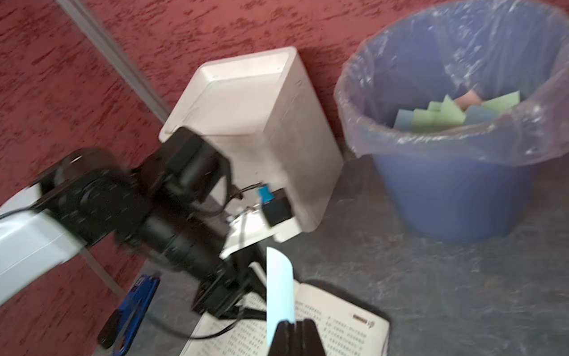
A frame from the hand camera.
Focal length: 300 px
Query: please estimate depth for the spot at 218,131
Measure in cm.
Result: Maybe 55.6 cm.
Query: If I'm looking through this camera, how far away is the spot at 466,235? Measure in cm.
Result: About 44.2 cm from the camera.
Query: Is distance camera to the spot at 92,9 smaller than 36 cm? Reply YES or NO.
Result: NO
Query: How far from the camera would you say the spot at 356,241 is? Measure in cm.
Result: The spot at 356,241 sits about 56.8 cm away.
